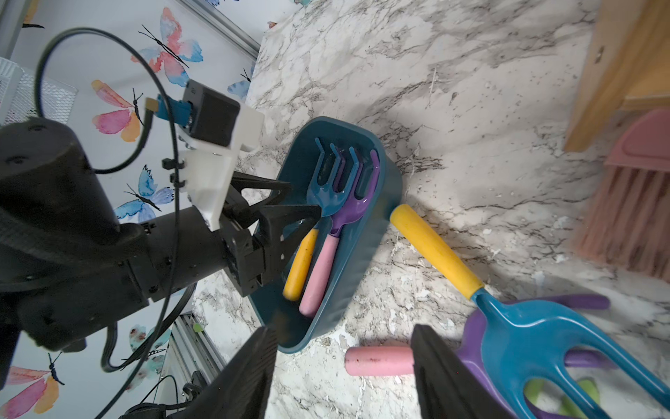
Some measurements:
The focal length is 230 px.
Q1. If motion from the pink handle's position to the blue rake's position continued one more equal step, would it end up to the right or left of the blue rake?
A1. right

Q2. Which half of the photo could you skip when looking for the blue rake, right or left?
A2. left

